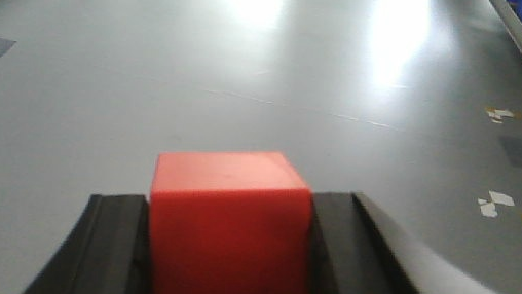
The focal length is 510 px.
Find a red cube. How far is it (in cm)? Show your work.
Position in the image: (230, 214)
Edge pixels: (151, 249), (307, 247)
Apparent size = sqrt((307 - 151)**2 + (249 - 247)**2) = 156 px
Real size ~ 3.3 cm
Distance from the camera = focal length * real size / apparent size = 510 * 3.3 / 156 = 10.8 cm
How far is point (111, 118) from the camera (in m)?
1.73
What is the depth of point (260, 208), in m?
0.10
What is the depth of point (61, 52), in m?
2.03
